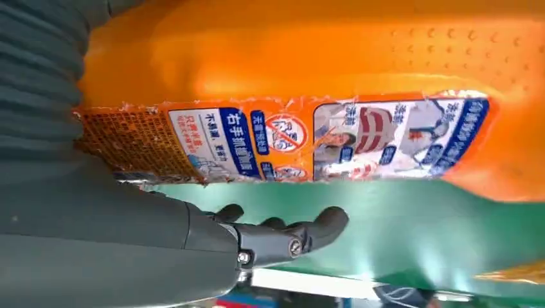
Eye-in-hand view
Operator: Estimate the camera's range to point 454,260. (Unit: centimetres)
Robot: Estimated at 42.2 cm.
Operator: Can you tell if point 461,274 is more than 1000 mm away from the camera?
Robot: No
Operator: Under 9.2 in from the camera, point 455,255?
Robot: No
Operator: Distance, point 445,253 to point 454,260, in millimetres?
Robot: Approximately 42 mm.
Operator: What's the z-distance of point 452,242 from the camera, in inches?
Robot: Roughly 13.9 in from the viewpoint.
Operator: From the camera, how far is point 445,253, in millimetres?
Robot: The depth is 398 mm.
